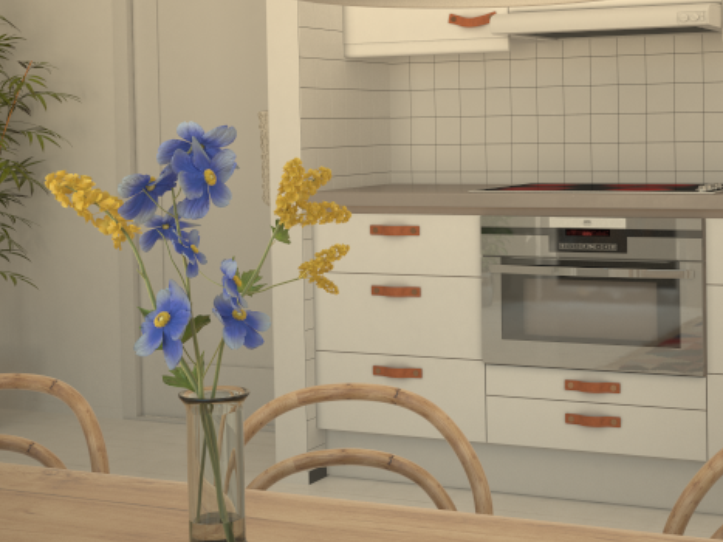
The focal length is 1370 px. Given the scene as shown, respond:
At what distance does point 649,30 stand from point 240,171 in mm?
1781

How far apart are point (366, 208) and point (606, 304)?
843mm

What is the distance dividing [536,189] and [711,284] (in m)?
0.63

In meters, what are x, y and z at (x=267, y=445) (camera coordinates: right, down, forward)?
(-0.33, 0.62, 5.04)

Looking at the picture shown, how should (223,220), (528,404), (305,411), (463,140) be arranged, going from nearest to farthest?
(528,404)
(305,411)
(463,140)
(223,220)

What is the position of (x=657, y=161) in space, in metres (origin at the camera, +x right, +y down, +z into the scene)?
(0.97, -0.36, 4.42)

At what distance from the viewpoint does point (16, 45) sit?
566 cm

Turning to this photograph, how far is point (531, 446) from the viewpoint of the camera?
13.8 feet

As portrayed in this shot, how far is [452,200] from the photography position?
4145mm

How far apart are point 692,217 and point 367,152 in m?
1.32

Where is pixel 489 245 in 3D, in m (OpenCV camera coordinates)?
(0.39, -0.08, 4.12)

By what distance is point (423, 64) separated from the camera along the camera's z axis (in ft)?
15.7

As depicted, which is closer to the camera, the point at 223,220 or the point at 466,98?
the point at 466,98

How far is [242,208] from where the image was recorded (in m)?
5.26

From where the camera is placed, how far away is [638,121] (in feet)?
14.6

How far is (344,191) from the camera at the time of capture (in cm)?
440

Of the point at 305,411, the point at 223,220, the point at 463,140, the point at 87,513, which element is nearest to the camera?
the point at 87,513

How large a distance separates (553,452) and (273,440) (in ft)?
4.27

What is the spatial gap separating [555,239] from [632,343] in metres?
0.38

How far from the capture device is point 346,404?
175 inches

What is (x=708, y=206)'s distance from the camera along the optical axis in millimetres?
3769

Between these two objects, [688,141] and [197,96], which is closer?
[688,141]

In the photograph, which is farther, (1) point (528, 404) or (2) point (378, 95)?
(2) point (378, 95)
